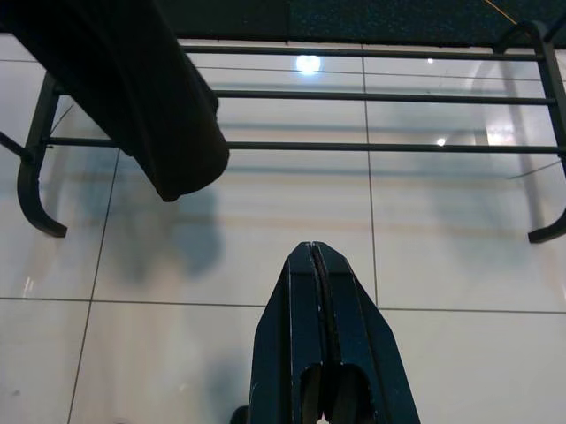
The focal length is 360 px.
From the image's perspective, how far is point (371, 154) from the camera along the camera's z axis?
2.449 ft

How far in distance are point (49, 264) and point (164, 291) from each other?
234 millimetres

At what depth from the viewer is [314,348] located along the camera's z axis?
6.8cm

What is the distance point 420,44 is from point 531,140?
0.338 metres

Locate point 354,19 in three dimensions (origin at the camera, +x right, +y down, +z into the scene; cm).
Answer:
(17.1, -44.9, 86.1)

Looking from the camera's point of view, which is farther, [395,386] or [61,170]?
[61,170]

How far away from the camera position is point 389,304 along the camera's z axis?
620mm

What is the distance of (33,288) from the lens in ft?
2.145

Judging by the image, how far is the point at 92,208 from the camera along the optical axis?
0.715 meters

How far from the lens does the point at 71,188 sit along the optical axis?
724 mm

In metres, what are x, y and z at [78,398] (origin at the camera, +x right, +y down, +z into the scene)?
(-0.345, 0.326, 0.593)

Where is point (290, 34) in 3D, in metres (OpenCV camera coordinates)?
(0.017, -0.420, 0.877)

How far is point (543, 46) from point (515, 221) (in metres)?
0.340

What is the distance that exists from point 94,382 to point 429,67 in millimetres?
939

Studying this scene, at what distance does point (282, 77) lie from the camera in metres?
0.804

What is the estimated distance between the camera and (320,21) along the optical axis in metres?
0.865

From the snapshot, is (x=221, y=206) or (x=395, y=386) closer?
(x=395, y=386)

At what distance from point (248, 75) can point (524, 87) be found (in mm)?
637

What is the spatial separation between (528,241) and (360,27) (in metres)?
0.602

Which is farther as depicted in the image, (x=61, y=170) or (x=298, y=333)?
(x=61, y=170)

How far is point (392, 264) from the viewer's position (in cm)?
64.6
